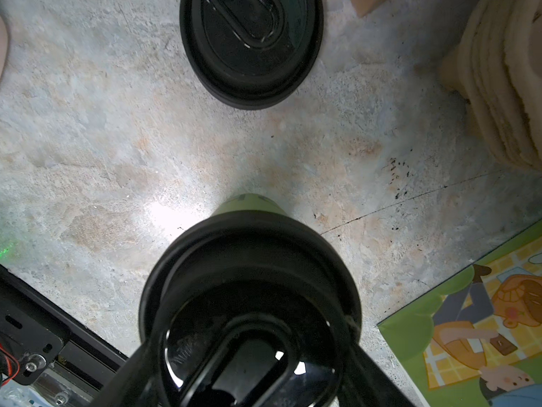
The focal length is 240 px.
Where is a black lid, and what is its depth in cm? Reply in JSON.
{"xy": [250, 41], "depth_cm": 14.0}
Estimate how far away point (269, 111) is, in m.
0.177
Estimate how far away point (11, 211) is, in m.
0.195
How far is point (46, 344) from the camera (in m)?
0.214
